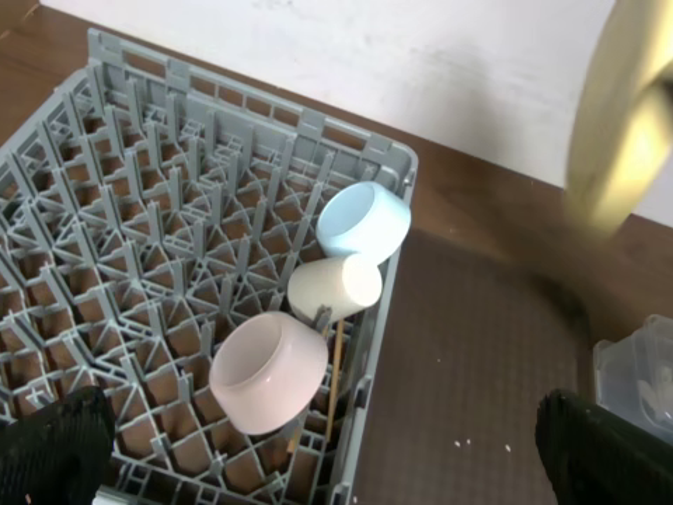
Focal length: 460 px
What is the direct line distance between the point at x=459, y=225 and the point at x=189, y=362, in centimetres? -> 43.2 cm
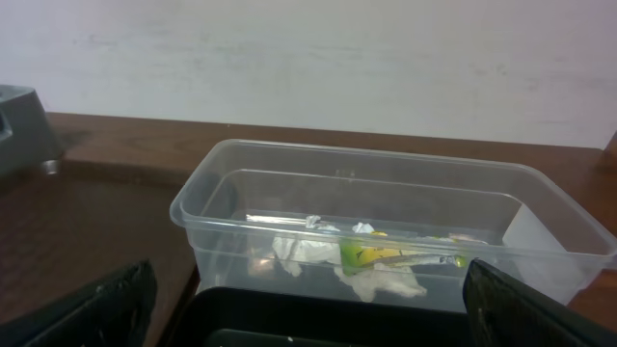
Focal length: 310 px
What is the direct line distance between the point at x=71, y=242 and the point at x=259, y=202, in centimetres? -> 20.1 cm
